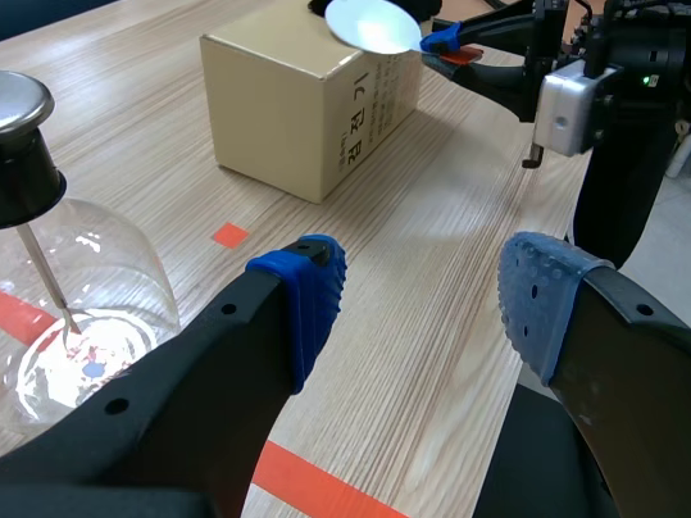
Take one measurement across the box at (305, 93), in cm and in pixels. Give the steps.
Real span ≈ 13.0 cm
Edge pixels: (239, 19), (364, 159)
Span in the image = √((364 - 239)² + (159 - 19)²) = 188 px
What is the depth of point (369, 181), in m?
0.383
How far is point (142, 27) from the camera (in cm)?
55.4
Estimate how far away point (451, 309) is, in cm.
30.0
